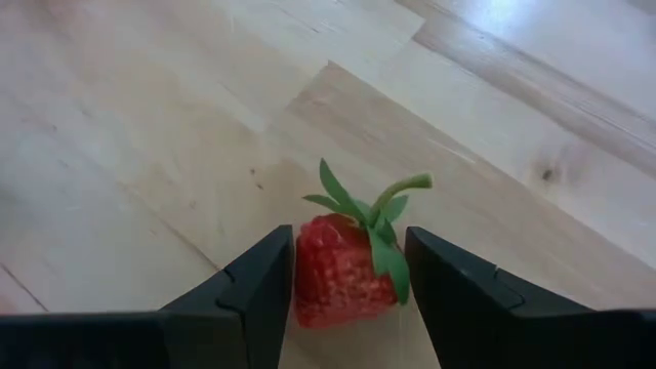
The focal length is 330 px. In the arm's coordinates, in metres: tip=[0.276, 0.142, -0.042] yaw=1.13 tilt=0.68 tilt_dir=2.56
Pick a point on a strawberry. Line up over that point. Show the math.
Strawberry: at (352, 282)
Where the gripper would land: (358, 237)
Offset right in the picture ~ -0.003 m
Offset up in the picture ~ -0.014 m
Picture right, in the arm's axes = (cos(yaw), sin(yaw)) = (cos(1.13), sin(1.13)) = (0.427, 0.904)
Picture up, in the arm's axes = (-sin(yaw), cos(yaw)) = (-0.904, 0.427)
Move = offset right * picture right + offset up * picture up = -0.003 * (0.427, 0.904) + (-0.014) * (-0.904, 0.427) = (0.011, -0.009) m
Target = tip + move = (0.276, 0.142) + (0.011, -0.009) = (0.287, 0.133) m
Length of the move = sqrt(0.011**2 + (-0.009)**2) = 0.014 m
Lined up before the move (within 0.02 m)? 0.014 < 0.02, so yes
